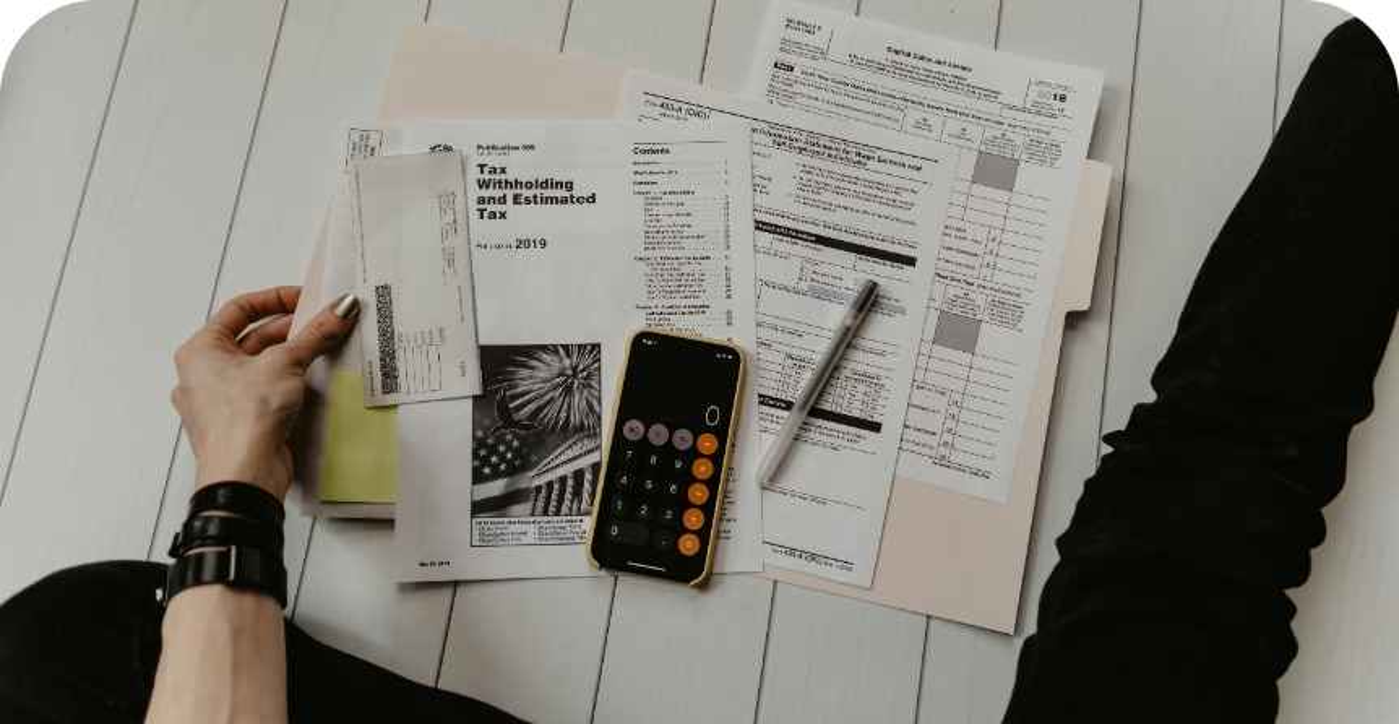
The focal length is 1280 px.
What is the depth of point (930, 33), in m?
0.811
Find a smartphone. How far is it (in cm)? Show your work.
Position in the image: (666, 458)
Edge pixels: (643, 575), (688, 335)
Size in pixels = √((688 − 643)² + (575 − 335)²) = 244 px
Physical size ≈ 14.5 cm
Distance = focal length × physical size / size in pixels = 1280 × 14.5 / 244 = 76.1 cm
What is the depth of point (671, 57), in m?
0.809
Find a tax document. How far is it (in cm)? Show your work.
Position in the image: (804, 302)
Edge pixels: (809, 117), (857, 585)
Size in pixels = √((857 − 809)² + (585 − 117)²) = 470 px
Physical size ≈ 28.7 cm
Distance = focal length × physical size / size in pixels = 1280 × 28.7 / 470 = 78.2 cm
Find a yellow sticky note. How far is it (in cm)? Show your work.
Position in the image: (357, 445)
Edge pixels: (352, 372), (362, 502)
Size in pixels = √((362 − 352)² + (502 − 372)²) = 130 px
Physical size ≈ 7.7 cm
Distance = focal length × physical size / size in pixels = 1280 × 7.7 / 130 = 75.8 cm
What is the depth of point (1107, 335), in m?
0.785
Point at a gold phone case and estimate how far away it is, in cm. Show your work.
Position in the image: (721, 469)
Edge pixels: (653, 577), (695, 336)
Size in pixels = √((695 − 653)² + (577 − 336)²) = 245 px
Physical size ≈ 14.4 cm
Distance = focal length × physical size / size in pixels = 1280 × 14.4 / 245 = 75.2 cm
